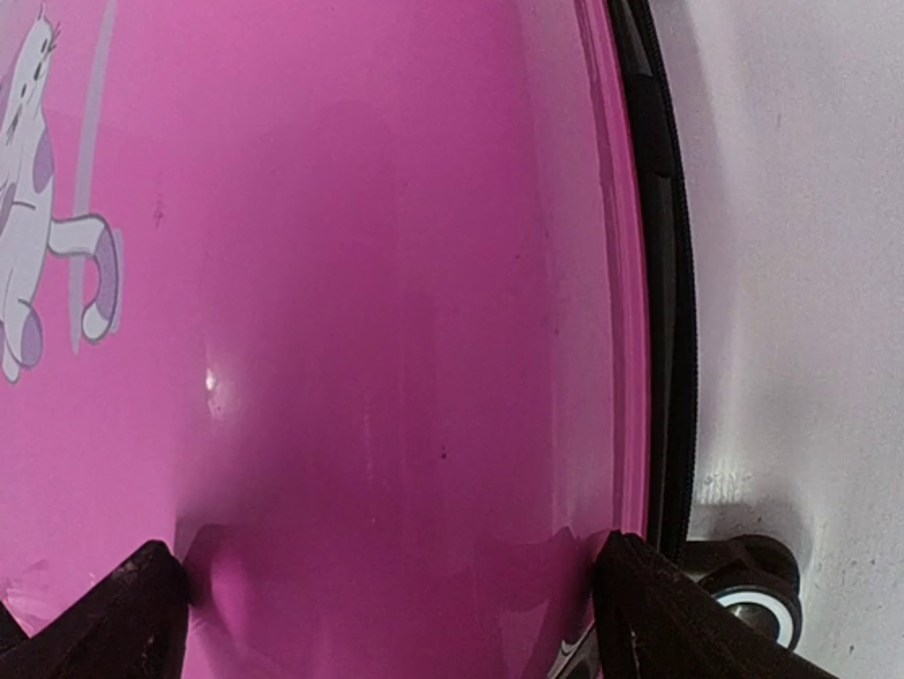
[request] If the camera turned toward the wheel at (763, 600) and badly overshot, from which edge of the view would the wheel leave, right or left?
[reply] left
[request] If this photo were mirrored left to right, would the wheel end up on the right half?
[reply] no
